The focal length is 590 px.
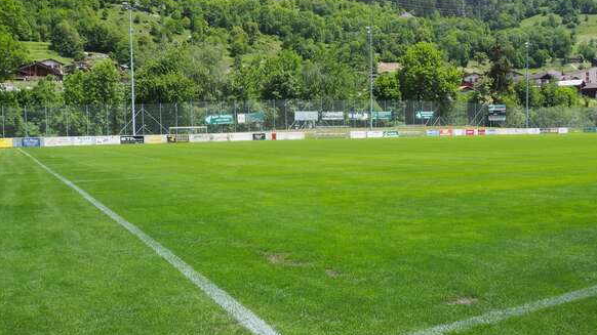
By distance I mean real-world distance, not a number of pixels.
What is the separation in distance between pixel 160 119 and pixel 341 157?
46.4 metres

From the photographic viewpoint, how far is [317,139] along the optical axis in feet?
230

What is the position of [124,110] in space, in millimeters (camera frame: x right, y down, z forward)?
(-21529, -7118, 73187)

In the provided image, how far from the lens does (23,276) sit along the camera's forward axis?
7.21 meters

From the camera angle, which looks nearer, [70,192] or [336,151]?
[70,192]

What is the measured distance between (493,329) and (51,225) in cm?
850

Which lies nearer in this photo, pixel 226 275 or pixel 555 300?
pixel 555 300

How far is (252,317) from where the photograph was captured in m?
5.51

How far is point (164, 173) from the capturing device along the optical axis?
2241cm

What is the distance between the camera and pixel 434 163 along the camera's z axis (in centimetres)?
2602

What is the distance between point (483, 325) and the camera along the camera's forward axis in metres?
5.18

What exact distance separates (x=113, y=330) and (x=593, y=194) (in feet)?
41.1

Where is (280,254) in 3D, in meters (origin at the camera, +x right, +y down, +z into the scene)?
(-0.25, 1.20, 8.11)

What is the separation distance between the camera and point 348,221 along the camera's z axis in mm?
10802

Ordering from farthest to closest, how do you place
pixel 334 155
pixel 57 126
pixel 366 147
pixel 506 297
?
1. pixel 57 126
2. pixel 366 147
3. pixel 334 155
4. pixel 506 297

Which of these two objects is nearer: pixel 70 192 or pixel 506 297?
pixel 506 297

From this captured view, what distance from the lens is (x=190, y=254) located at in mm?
8198

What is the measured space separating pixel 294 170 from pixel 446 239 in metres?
14.3

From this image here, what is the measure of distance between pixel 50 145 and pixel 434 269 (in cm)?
6089

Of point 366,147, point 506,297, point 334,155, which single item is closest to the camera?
point 506,297

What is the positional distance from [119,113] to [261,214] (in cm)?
6512

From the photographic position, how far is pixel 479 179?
18051mm

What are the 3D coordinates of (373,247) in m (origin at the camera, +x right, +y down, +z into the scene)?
(1.09, 1.16, 8.50)
